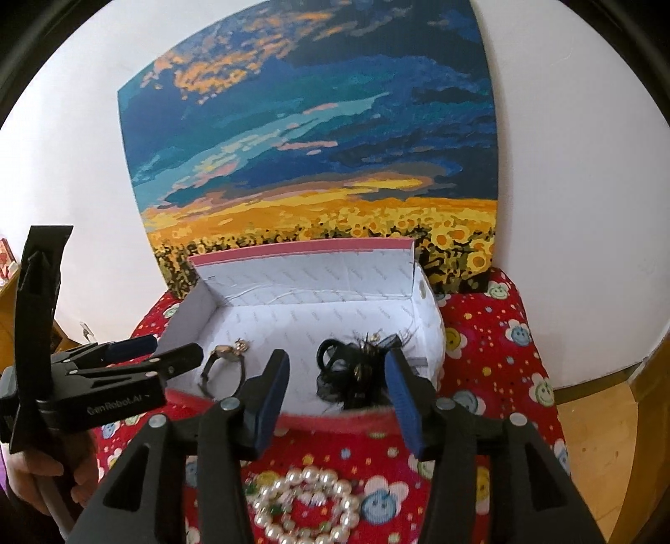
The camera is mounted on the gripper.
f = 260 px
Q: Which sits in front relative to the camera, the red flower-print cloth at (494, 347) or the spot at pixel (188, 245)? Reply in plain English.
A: The nearer to the camera, of the red flower-print cloth at (494, 347) and the spot at pixel (188, 245), is the red flower-print cloth at (494, 347).
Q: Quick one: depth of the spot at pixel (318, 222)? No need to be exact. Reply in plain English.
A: The spot at pixel (318, 222) has a depth from the camera of 282 millimeters.
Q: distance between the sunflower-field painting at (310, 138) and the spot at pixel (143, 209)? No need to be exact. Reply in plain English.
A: The real-world distance between the sunflower-field painting at (310, 138) and the spot at pixel (143, 209) is approximately 289 millimeters.
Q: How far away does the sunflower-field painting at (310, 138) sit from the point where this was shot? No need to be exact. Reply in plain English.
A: From the lens, the sunflower-field painting at (310, 138) is about 231 millimeters away.
